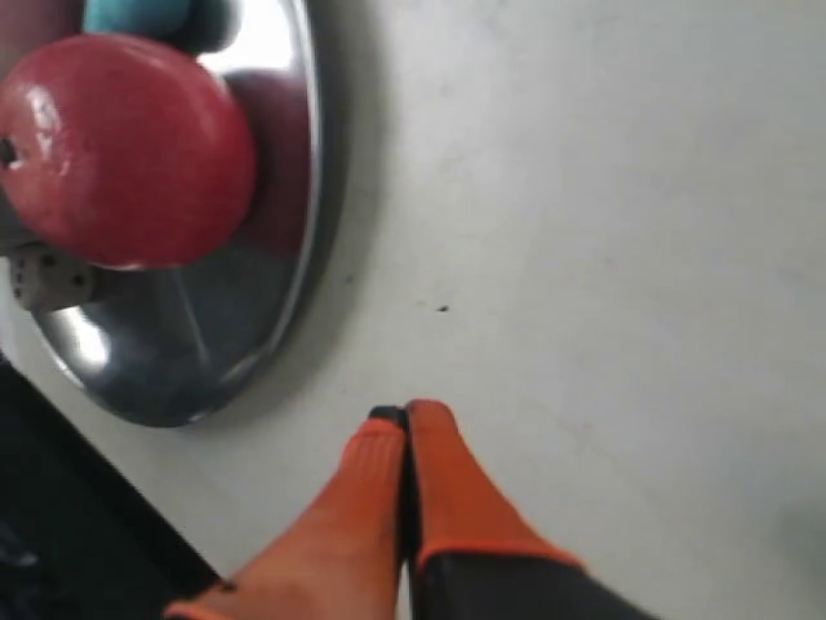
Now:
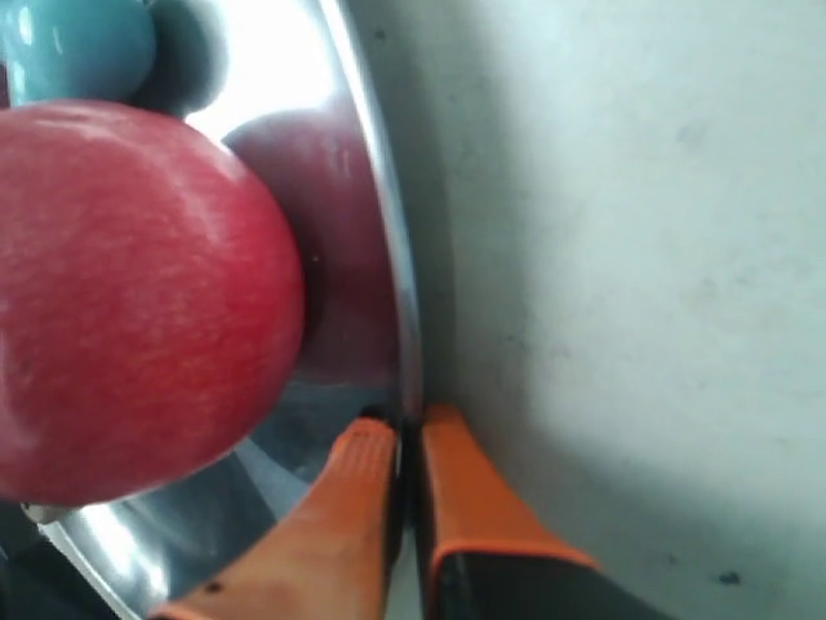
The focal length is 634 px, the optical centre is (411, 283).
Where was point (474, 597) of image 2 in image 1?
on the gripper
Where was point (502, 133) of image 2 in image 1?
[374, 81]
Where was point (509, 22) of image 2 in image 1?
[383, 27]
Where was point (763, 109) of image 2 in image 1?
[470, 83]
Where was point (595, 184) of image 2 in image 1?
[409, 111]
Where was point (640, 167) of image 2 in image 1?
[427, 104]
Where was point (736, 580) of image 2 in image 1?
[444, 306]
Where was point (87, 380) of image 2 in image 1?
[145, 163]
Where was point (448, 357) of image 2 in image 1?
[334, 202]
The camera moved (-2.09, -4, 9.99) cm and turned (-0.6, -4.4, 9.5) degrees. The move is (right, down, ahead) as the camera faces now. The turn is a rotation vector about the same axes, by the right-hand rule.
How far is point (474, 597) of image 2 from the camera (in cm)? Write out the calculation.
Match in image 1: it moves with the camera, so can't triangulate
Estimated depth ≈ 6.1 cm
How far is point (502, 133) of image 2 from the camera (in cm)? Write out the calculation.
Match in image 1: (374, 81)
Lens distortion: small
Without the rotation = (374, 81) rotated by (0.6, 4.4, -9.5) degrees = (389, 79)
Disparity in x = 389 − 502 = -113 px
Pixels from centre = 389 − 411 = -22 px
Depth = (focal length × move right − pixels from centre × move ahead) / disparity = (634 × (-2.09) − (-22) × 9.99) / (-113) = (-1325.06 − (-219.78)) / (-113) = -1105.28 / (-113) = 9.8 cm
